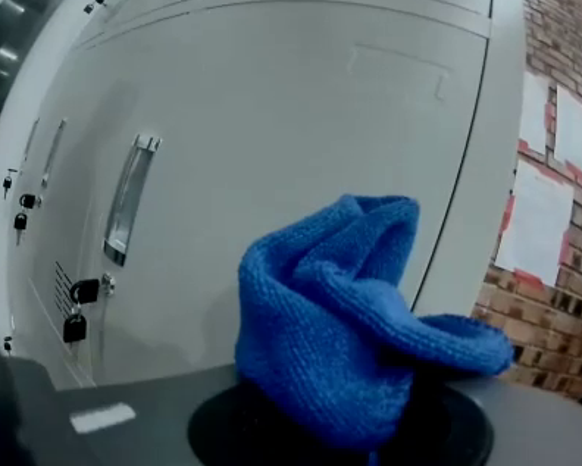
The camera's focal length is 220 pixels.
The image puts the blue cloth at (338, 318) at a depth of 6.5 centimeters.
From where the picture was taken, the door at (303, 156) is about 12.0 centimeters away.
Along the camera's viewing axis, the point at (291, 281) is 7.7 centimeters out.
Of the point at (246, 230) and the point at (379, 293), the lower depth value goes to the point at (379, 293).
